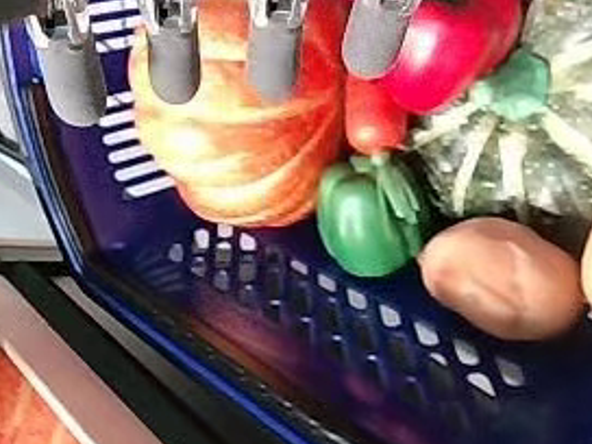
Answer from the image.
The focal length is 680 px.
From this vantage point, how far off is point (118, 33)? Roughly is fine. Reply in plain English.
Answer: The camera depth at point (118, 33) is 506 millimeters.
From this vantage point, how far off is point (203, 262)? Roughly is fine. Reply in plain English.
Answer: The camera depth at point (203, 262) is 550 millimeters.
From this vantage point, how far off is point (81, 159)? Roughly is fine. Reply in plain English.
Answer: The camera depth at point (81, 159) is 525 millimeters.
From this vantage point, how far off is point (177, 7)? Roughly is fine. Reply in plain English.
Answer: The camera depth at point (177, 7) is 157 millimeters.
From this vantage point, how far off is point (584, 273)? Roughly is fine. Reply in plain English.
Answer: The camera depth at point (584, 273) is 426 millimeters.
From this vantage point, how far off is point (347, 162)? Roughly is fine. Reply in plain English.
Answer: The camera depth at point (347, 162) is 513 millimeters.
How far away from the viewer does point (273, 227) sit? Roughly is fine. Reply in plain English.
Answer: The distance between the camera and point (273, 227) comes out to 569 millimeters.
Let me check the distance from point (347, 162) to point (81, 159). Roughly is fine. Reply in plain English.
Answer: Measured point to point, point (347, 162) and point (81, 159) are 204 millimeters apart.
